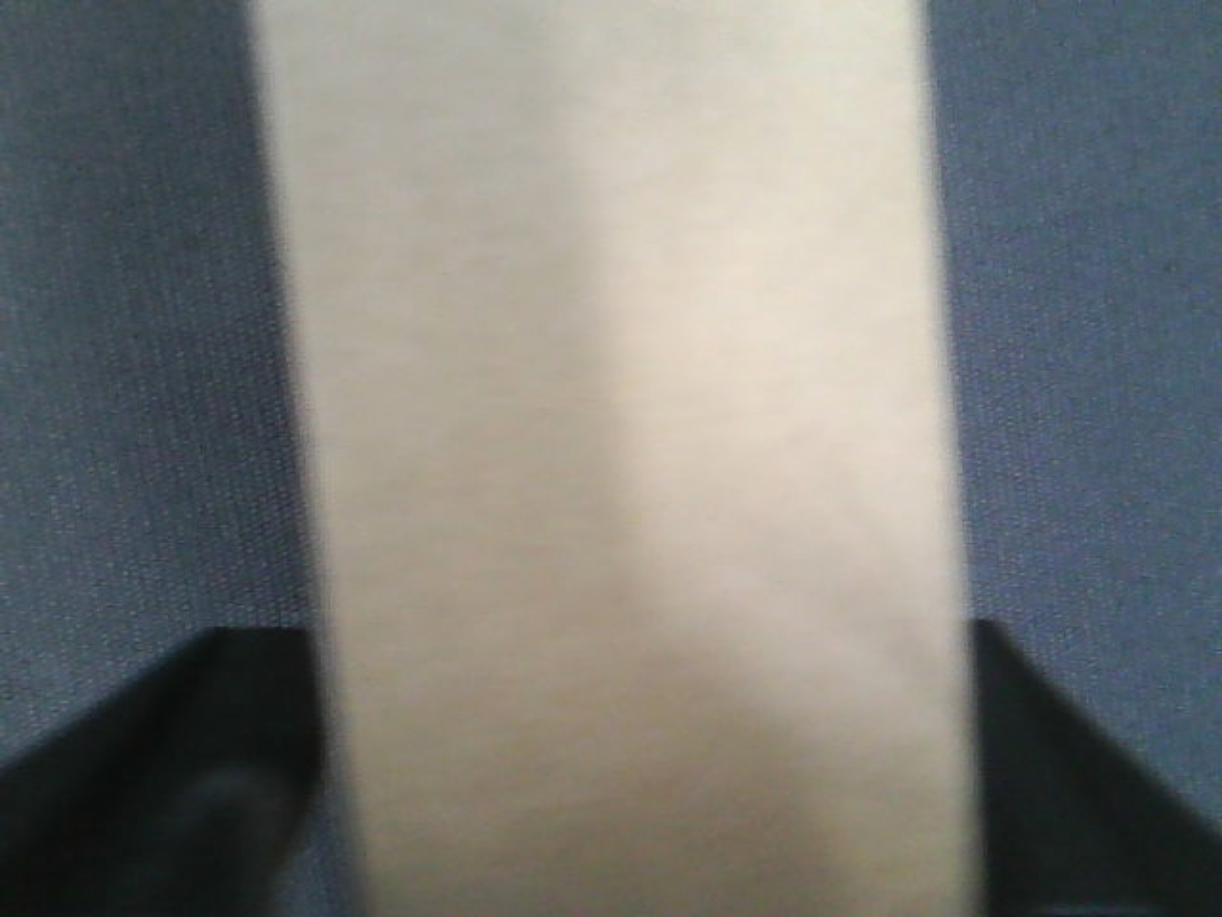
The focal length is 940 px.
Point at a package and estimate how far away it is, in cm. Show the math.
Pixel: (611, 478)
Opposite edges: (311, 480), (951, 434)
Size in pixels = √((951 − 311)² + (480 − 434)²) = 642 px
Real size ≈ 5.2 cm
Distance from the camera = focal length × real size / size in pixels = 940 × 5.2 / 642 = 7.6 cm
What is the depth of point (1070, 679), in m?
0.235
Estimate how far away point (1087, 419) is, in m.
0.232
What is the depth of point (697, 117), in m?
0.076
